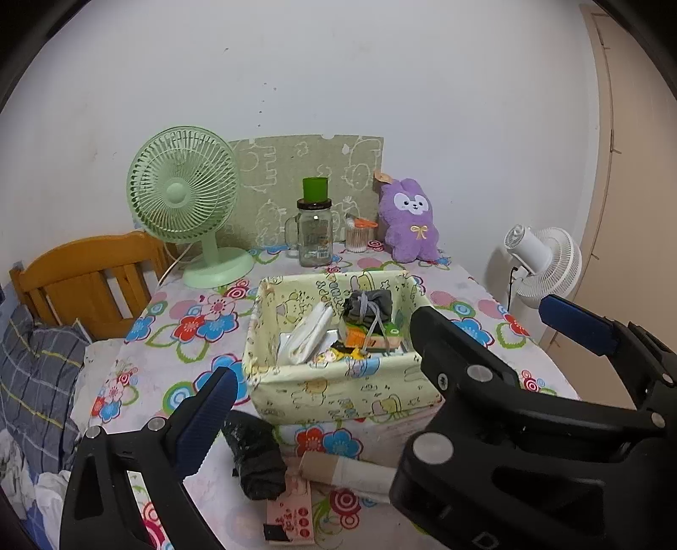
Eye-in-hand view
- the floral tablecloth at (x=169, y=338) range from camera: 0.35 metres
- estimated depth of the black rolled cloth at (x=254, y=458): 0.18 metres
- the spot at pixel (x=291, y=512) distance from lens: 0.16 metres
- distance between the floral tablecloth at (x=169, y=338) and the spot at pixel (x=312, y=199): 0.37 metres
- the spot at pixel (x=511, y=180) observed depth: 0.67 metres
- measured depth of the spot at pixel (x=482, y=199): 0.69 metres
